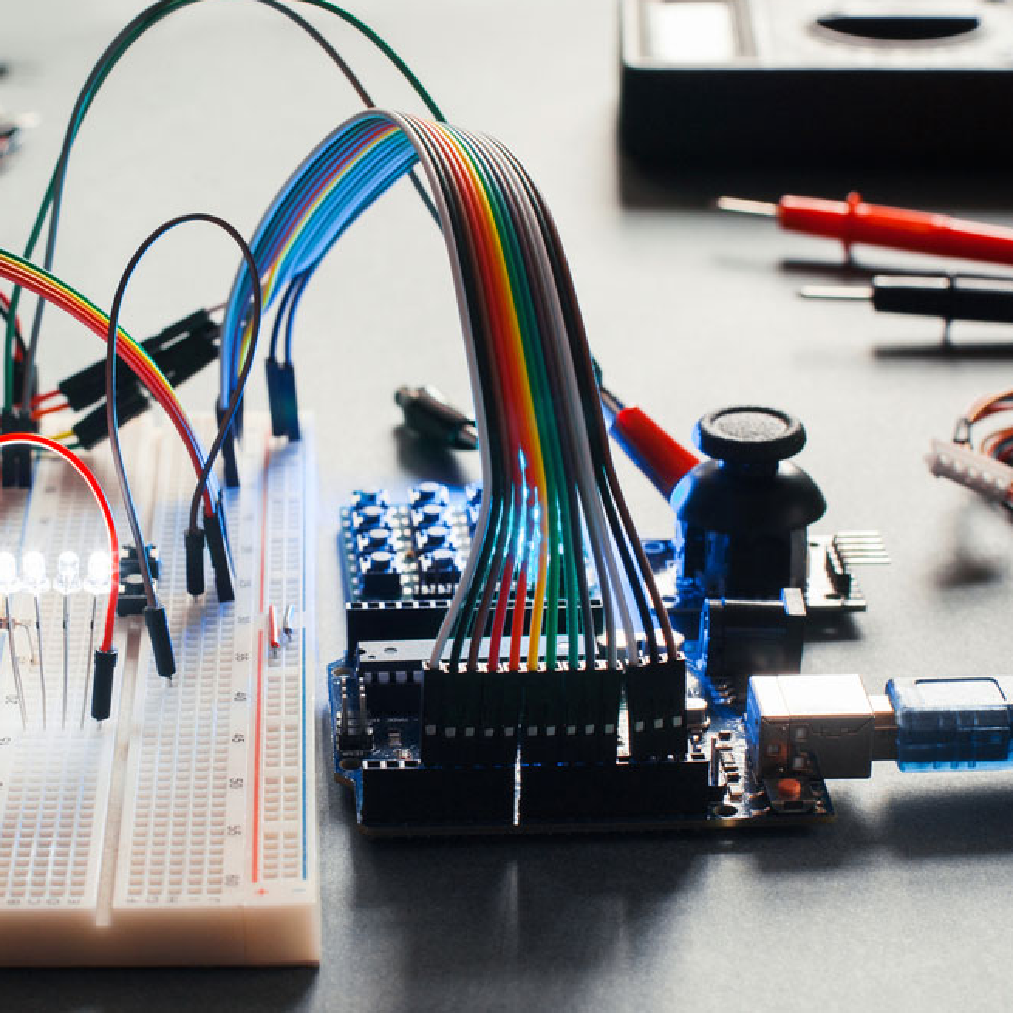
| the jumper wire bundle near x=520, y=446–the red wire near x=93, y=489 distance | 3 inches |
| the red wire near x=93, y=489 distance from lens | 15 inches |
